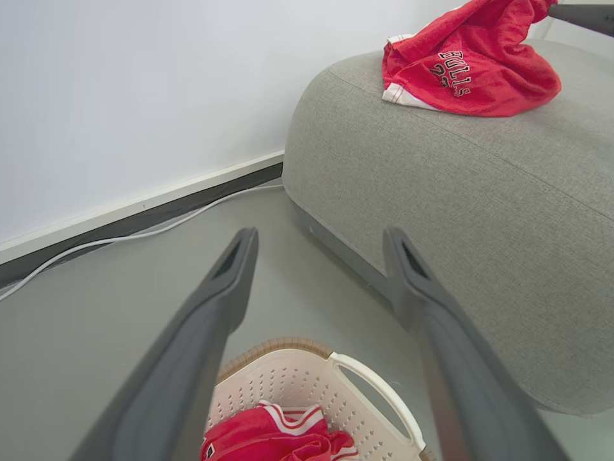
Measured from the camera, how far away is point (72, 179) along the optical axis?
409 millimetres

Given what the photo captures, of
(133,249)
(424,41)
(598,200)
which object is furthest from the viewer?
(133,249)

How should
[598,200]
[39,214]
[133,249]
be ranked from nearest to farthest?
[598,200] → [39,214] → [133,249]

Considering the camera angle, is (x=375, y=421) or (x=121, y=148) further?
(x=121, y=148)

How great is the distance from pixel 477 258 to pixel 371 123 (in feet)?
0.620

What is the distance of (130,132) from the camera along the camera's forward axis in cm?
42.8

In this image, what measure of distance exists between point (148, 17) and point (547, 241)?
1.615 feet

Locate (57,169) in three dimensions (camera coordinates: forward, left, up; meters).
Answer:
(0.390, 0.321, 0.078)

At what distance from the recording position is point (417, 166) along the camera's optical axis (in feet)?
1.090

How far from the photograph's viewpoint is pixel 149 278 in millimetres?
460

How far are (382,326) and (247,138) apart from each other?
1.332ft

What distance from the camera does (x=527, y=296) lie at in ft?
0.959

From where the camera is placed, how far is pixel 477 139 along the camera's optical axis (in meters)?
0.307

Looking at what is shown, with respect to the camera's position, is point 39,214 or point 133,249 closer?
point 39,214

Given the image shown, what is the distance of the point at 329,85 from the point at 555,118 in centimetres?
26.2

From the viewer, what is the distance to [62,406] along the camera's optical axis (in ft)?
1.088

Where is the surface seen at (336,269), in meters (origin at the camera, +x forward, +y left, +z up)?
(0.534, -0.050, -0.067)

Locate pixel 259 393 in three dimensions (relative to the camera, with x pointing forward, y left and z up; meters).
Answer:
(0.324, 0.048, -0.168)

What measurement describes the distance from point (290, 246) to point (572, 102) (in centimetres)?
43.8

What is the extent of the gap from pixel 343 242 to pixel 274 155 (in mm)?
296

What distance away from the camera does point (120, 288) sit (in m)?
0.441

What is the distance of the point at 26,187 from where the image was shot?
0.376m

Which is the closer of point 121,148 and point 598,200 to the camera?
point 598,200
